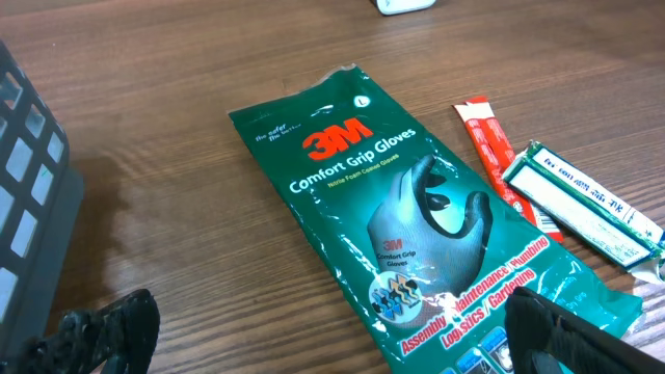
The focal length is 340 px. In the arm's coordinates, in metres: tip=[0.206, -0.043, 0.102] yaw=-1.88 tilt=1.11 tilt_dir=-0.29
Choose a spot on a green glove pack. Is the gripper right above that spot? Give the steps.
Green glove pack: at (428, 248)
Spot straight below the gripper: below the image
Gap right in the image ≈ 0.059 m
Gap up in the image ≈ 0.069 m
Image right, in the arm's axes = (cos(yaw), sin(yaw)) = (cos(-1.88), sin(-1.88)) = (-0.304, -0.953)
Image up, in the arm's axes = (-sin(yaw), cos(yaw)) = (0.953, -0.304)
Move = gap right × image right + gap up × image up = 0.059 × (-0.304, -0.953) + 0.069 × (0.953, -0.304) = (0.048, -0.077) m
Goal = tip + move = (0.206, -0.043) + (0.048, -0.077) = (0.254, -0.120) m
Length of the move = √(0.048² + (-0.077)²) = 0.091 m
Lined up (within 0.02 m)? 0.091 ≥ 0.02, so no
